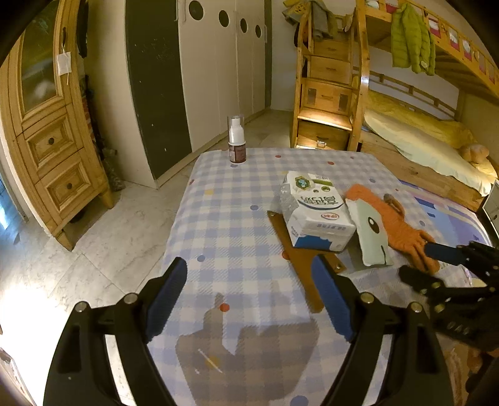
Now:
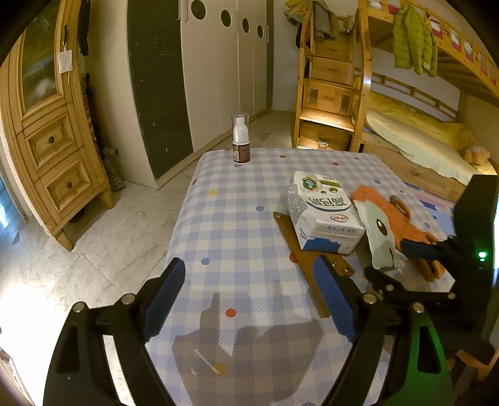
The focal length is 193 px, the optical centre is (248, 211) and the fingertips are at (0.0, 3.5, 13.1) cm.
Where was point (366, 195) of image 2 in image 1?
[360, 194]
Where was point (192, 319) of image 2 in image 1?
[187, 313]
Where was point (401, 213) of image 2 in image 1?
[396, 211]
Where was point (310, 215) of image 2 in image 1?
[301, 214]
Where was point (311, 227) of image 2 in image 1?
[302, 225]
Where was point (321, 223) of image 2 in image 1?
[312, 221]
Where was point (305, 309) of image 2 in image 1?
[296, 305]
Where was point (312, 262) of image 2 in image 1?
[309, 261]
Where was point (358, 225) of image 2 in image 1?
[348, 223]
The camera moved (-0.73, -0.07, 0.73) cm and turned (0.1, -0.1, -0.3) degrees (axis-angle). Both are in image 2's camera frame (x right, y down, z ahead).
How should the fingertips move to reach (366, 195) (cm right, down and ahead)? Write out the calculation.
Same point in image 1: (360, 194)
Lens distortion: too large to triangulate
Depth by eye ≈ 24.3 cm
Right of the camera ≈ 17.2 cm
Down from the camera ≈ -2.3 cm
From the fingertips = (right, down, depth) - fingertips = (17.2, -2.3, 24.3) - (0.0, 3.5, 13.1) = (17.2, -5.8, 11.2) cm
If I closed now, would that point be between the fingertips? no
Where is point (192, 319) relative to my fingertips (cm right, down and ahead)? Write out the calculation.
Same point in image 1: (187, 313)
Lens distortion: too large to triangulate
Depth by eye ≈ 15.2 cm
Right of the camera ≈ -5.2 cm
Down from the camera ≈ 9.9 cm
From the fingertips = (right, down, depth) - fingertips = (-5.2, 9.9, 15.2) - (0.0, 3.5, 13.1) = (-5.2, 6.4, 2.1) cm
If I closed now, would that point be between the fingertips? no
